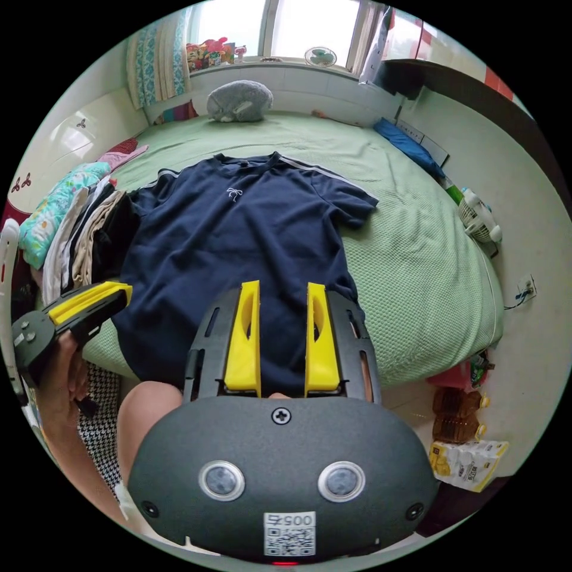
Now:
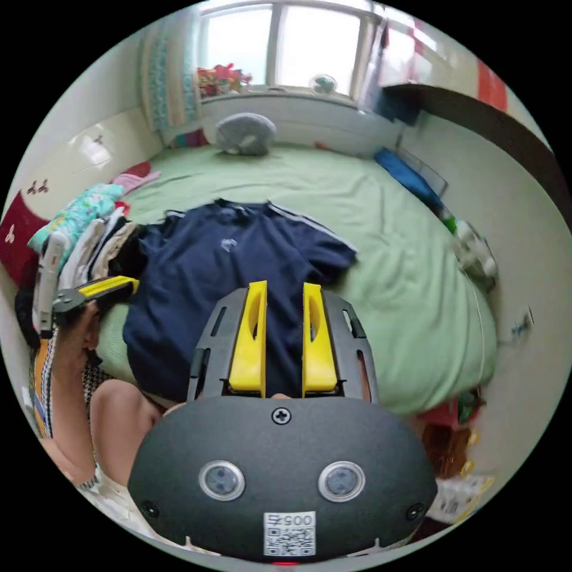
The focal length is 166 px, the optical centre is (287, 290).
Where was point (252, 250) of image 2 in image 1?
[264, 198]
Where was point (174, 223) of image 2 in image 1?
[169, 183]
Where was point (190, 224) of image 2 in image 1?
[189, 180]
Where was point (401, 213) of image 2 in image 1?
[409, 177]
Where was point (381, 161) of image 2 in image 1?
[380, 130]
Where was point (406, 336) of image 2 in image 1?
[433, 290]
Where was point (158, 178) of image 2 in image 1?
[146, 150]
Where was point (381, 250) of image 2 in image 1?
[398, 206]
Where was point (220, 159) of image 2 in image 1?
[212, 127]
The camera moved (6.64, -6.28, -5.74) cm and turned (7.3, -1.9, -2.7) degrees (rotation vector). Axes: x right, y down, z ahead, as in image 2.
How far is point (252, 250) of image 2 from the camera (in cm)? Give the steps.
Same point in image 1: (264, 198)
Lens distortion: too large to triangulate
Depth: about 46.8 cm
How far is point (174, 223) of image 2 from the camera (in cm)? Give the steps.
Same point in image 1: (169, 183)
Lens distortion: too large to triangulate
Depth: about 47.5 cm
